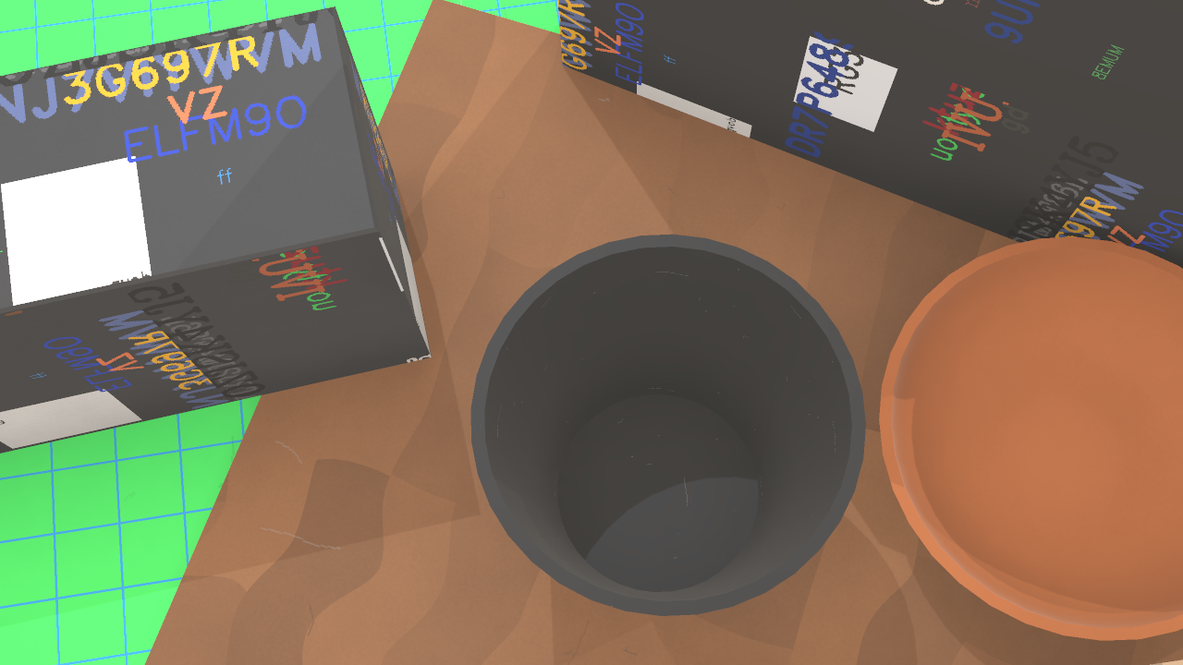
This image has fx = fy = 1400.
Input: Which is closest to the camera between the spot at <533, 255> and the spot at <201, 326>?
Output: the spot at <201, 326>
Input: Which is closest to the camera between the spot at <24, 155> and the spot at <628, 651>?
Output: the spot at <24, 155>
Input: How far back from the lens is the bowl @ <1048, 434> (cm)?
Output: 37.6 cm
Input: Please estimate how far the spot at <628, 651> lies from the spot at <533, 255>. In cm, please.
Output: 11.4 cm
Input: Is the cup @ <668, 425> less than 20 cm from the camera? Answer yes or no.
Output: no
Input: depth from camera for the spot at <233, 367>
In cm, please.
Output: 36.1 cm
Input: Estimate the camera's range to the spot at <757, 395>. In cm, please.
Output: 35.4 cm
